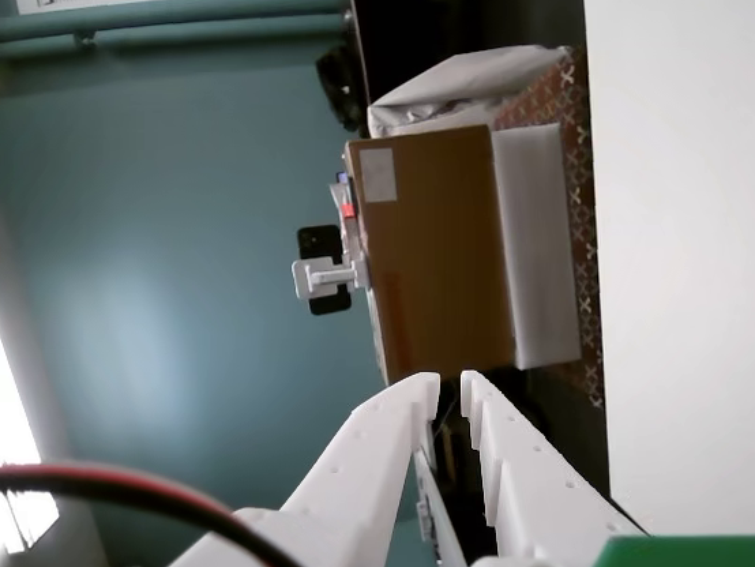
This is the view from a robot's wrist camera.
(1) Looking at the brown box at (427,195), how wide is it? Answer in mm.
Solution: 250
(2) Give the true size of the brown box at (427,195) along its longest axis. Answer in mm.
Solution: 453
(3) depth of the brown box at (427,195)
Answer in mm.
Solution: 844
